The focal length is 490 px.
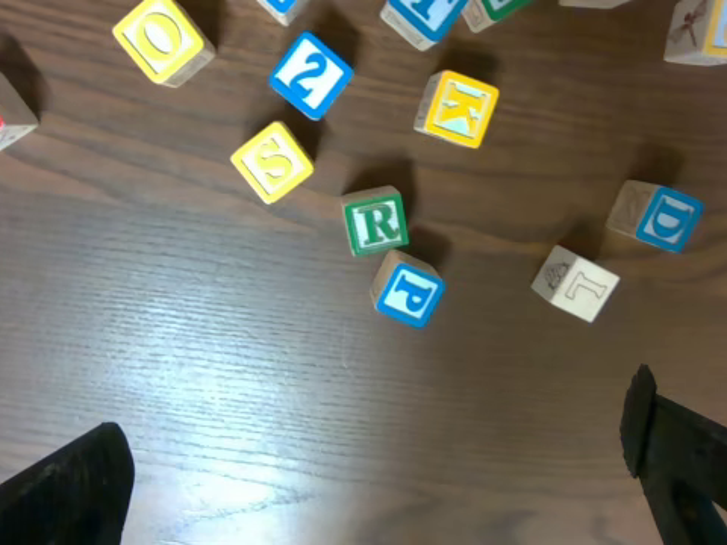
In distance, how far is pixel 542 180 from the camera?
0.285 m

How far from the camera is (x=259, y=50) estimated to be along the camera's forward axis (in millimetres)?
249

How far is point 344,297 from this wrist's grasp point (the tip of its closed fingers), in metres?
0.200

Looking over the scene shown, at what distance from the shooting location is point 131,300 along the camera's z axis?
0.922 ft

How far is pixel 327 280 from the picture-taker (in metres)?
0.290

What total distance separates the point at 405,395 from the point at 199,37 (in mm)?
233

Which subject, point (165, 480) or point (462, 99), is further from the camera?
point (165, 480)

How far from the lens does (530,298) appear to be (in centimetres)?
30.7

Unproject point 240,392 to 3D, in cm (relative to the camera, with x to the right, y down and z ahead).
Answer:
(-7.7, 7.5, 30.6)

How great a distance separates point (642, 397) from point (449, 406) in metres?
0.246

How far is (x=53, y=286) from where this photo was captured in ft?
0.899

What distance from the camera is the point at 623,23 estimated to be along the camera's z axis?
264 mm

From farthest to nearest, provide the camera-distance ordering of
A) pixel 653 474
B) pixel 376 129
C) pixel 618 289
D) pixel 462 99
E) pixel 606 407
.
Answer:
pixel 606 407 → pixel 618 289 → pixel 376 129 → pixel 462 99 → pixel 653 474

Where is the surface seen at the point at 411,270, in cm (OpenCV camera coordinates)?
(2.5, -0.1, 26.1)

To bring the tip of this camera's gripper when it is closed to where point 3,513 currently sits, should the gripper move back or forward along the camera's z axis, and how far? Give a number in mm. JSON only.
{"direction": "back", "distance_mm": 35}

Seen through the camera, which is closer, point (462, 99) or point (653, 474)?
point (653, 474)

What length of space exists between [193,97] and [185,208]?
0.058 m

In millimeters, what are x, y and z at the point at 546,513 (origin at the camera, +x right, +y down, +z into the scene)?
(135, 179, 362)

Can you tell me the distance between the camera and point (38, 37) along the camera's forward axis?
9.33 inches

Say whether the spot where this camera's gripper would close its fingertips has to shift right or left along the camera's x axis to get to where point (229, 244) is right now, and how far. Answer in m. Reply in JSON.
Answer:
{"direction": "left", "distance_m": 0.076}

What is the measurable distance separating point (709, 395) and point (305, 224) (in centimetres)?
30.9

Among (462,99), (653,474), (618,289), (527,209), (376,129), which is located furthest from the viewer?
(618,289)

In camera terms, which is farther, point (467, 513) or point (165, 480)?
point (467, 513)

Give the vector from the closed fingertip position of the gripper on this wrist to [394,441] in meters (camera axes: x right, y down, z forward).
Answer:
(0.021, 0.078, 0.233)

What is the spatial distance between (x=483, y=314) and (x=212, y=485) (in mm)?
210

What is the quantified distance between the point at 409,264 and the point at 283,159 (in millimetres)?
84

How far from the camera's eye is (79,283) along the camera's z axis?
0.275 metres
